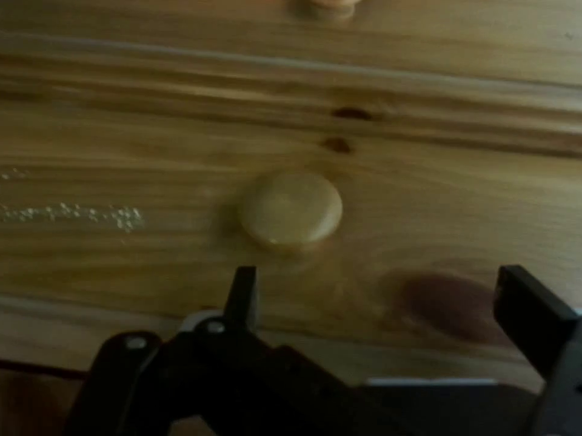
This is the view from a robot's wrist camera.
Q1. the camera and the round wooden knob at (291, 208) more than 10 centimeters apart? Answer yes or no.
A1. Yes.

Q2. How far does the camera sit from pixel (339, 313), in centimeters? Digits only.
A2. 17.6

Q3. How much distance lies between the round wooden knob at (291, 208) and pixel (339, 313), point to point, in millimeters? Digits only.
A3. 48

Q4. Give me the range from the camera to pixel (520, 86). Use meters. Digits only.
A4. 0.275

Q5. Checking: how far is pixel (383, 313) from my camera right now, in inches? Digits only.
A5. 6.9

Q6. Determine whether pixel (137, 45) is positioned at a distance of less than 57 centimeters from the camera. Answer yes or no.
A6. Yes.

